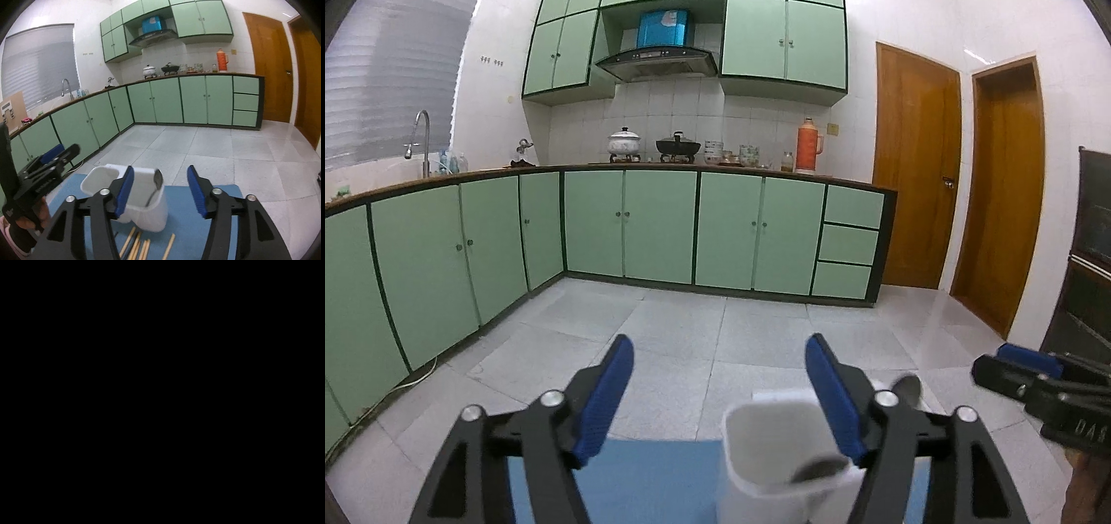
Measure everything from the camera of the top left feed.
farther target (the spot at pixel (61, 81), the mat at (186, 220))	The spot at pixel (61, 81).
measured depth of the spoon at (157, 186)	0.5 ft.
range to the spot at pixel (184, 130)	5.6 ft.
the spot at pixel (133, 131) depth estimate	6.6 ft.
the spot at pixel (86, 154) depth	4.4 ft.
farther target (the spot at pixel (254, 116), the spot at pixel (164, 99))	The spot at pixel (164, 99).
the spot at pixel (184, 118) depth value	5.9 ft.
